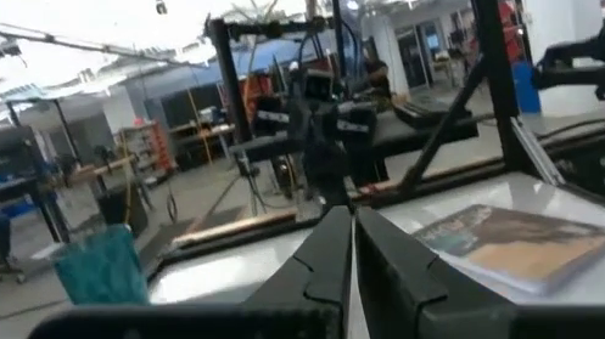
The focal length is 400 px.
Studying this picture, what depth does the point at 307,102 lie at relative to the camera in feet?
1.953

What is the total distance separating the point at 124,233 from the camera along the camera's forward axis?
53.3 centimetres

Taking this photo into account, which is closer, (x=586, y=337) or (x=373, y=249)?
(x=586, y=337)

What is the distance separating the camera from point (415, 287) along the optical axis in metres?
0.063

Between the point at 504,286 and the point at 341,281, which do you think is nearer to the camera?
the point at 341,281

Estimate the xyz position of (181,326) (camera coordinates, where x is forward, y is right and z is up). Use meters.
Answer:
(0.036, -0.011, -0.014)

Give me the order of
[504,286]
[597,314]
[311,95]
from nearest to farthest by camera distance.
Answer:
[597,314] < [504,286] < [311,95]

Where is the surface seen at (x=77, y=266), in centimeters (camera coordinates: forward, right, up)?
(48.7, -27.2, -11.7)

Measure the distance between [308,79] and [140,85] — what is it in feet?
16.660

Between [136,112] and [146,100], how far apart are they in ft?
0.661

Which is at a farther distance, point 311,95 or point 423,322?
point 311,95

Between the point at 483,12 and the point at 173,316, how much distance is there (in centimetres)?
86.6

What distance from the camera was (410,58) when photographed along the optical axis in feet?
16.178

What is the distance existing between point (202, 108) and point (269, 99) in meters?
4.929

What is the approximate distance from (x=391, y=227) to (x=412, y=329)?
31mm

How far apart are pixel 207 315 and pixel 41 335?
15 mm

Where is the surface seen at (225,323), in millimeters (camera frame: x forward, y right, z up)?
(36, -7, -14)

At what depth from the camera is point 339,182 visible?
780mm

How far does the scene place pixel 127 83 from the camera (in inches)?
201.65

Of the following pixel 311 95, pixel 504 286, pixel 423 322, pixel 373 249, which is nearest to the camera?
pixel 423 322

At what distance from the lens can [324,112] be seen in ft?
2.010

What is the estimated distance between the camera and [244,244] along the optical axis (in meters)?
0.821

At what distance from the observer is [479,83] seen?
31.95 inches
